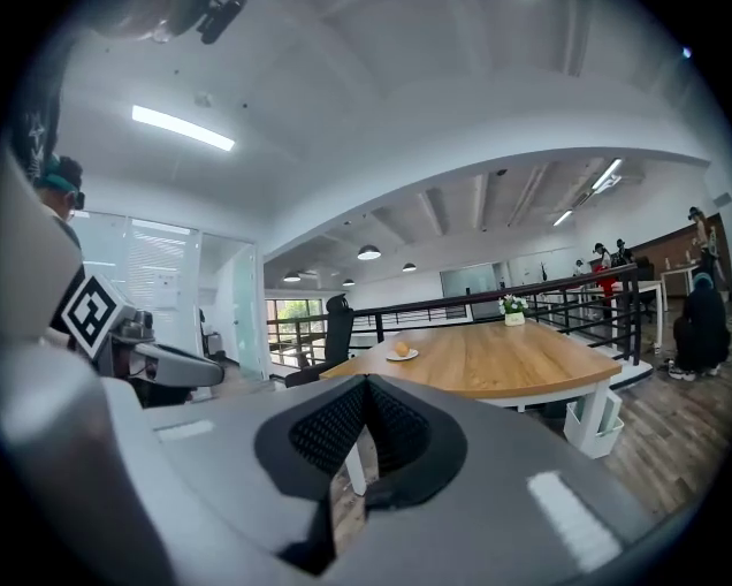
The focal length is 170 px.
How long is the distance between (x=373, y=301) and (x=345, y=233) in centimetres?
311.1

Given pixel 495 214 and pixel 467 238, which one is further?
pixel 467 238

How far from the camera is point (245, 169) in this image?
2173 mm

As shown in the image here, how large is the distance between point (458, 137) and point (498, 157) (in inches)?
18.72

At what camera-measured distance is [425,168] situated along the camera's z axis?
1438mm

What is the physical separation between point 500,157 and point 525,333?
1.518m

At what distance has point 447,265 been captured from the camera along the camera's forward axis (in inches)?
229.39

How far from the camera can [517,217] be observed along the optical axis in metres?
3.948

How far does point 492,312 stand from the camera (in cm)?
505.0

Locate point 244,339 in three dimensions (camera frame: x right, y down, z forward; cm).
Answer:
(-223.2, 86.1, 277.3)

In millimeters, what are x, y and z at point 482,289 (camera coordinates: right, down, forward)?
(4101, -100, 5412)

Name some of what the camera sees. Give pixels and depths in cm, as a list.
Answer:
- small potted plant (513, 307): 85.5 cm
- small white plate (396, 357): 75.4 cm
- wooden table (503, 359): 49.7 cm

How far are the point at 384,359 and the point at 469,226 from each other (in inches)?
249.06

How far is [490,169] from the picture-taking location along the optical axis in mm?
1226

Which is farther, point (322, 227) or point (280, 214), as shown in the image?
point (280, 214)

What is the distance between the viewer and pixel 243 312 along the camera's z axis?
2.795 meters

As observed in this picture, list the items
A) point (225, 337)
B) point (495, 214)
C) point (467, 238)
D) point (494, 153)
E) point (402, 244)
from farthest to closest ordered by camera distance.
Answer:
point (402, 244) → point (467, 238) → point (495, 214) → point (225, 337) → point (494, 153)

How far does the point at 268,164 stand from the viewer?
7.282 ft
